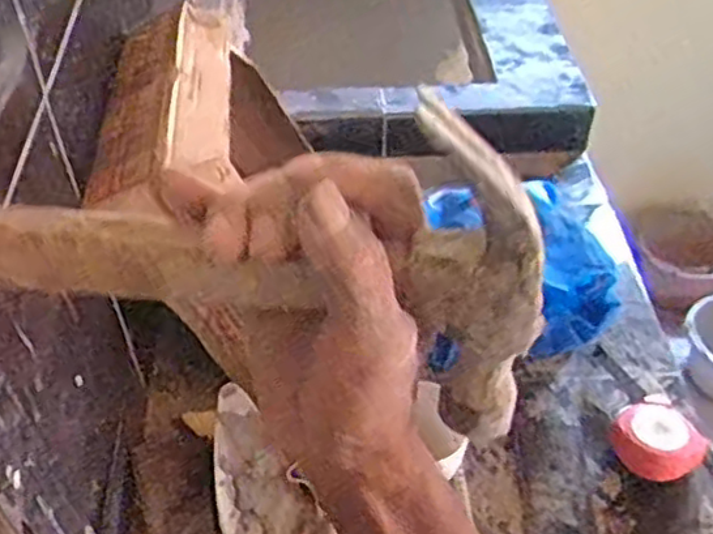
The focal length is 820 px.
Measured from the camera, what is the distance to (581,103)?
48.13 inches

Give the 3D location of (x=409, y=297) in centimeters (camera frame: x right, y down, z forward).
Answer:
(1.9, 1.1, 29.5)

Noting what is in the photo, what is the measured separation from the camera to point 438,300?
11.49 inches

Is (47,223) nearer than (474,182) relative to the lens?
No

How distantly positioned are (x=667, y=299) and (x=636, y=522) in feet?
5.122

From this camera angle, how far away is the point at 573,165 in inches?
49.27

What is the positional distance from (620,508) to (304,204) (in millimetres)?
663

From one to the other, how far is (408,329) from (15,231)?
0.493 ft

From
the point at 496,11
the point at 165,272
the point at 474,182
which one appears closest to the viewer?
the point at 474,182

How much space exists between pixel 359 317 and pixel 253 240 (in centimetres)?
4.5

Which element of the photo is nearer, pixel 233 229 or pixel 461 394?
pixel 233 229

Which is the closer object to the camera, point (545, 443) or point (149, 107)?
point (149, 107)

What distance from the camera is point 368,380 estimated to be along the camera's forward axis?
29.0cm

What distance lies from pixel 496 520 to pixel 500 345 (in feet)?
1.822

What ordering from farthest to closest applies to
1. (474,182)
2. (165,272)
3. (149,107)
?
(149,107) → (165,272) → (474,182)

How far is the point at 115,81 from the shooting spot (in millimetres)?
832

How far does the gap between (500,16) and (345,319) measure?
1255mm

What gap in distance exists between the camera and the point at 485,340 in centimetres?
29.9

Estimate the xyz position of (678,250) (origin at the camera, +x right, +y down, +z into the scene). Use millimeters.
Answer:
(831, -41, 2158)

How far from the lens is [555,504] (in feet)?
2.678

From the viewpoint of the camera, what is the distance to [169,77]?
31.30 inches

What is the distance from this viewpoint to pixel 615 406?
3.003 feet

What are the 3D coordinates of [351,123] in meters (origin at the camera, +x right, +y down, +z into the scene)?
(-0.007, -0.206, 1.200)
